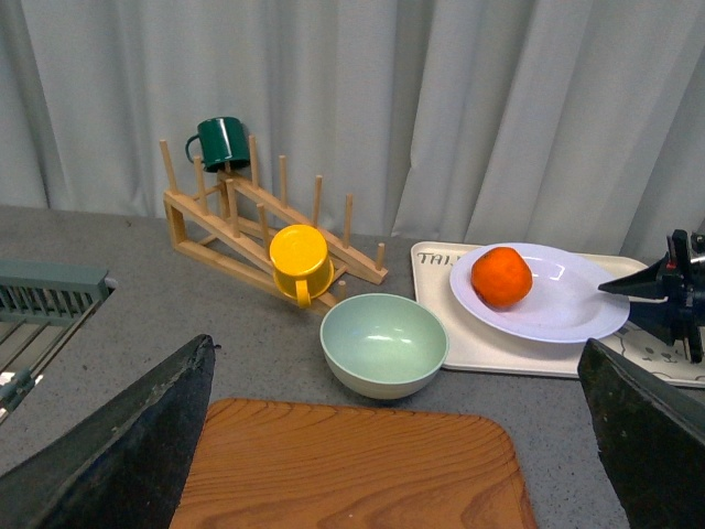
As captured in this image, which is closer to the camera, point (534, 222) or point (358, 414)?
point (358, 414)

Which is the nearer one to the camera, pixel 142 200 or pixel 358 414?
pixel 358 414

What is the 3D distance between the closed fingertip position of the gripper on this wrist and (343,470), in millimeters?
324

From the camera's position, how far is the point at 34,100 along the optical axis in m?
0.69

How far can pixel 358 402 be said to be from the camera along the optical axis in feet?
1.50

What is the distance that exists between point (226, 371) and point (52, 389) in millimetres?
176

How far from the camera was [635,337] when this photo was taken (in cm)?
57.1

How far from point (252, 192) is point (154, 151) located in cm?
18.6

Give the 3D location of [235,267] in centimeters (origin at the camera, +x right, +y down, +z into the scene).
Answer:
(-16.9, -0.5, 63.7)

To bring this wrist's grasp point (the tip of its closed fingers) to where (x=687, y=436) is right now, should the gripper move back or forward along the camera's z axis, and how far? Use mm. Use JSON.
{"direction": "back", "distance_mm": 32}

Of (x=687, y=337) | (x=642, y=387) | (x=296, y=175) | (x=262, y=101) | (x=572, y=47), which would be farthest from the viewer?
(x=296, y=175)

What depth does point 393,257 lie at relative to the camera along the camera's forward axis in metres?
0.71

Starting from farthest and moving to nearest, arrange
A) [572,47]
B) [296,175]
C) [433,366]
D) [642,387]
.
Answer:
[296,175] → [572,47] → [433,366] → [642,387]

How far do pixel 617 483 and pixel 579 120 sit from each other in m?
0.67

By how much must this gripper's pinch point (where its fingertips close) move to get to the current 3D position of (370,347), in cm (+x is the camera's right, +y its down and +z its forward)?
(1.2, 7.2, 41.6)

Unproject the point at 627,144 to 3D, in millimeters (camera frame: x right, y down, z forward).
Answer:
(406, -186, 642)

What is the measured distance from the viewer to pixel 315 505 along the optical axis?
0.36 metres

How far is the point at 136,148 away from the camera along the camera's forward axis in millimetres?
728

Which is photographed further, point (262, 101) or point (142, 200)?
point (142, 200)

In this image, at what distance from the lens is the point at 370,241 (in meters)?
0.75

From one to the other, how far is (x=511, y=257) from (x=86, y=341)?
0.53 m

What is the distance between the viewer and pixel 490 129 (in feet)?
2.19

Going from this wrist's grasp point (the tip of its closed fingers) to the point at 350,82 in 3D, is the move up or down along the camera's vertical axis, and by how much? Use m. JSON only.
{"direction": "up", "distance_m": 0.286}

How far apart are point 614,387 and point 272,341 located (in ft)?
1.56

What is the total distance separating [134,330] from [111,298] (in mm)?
84

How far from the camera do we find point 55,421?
1.384 ft

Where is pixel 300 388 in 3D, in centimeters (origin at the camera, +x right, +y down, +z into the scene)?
(-5.5, 12.6, 47.1)
